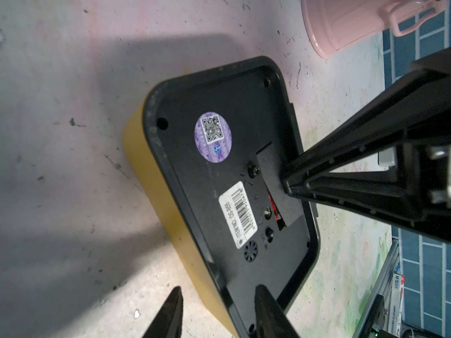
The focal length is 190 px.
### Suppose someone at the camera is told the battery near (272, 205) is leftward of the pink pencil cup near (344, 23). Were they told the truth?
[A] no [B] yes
B

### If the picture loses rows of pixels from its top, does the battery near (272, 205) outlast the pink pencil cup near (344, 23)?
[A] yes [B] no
A

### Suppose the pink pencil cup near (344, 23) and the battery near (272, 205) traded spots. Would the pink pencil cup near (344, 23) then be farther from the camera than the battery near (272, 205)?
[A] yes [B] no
B

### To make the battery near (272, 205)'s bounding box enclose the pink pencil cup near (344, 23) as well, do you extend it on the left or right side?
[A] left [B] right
B

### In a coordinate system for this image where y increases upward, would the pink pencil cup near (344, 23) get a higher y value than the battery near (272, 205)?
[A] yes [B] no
A

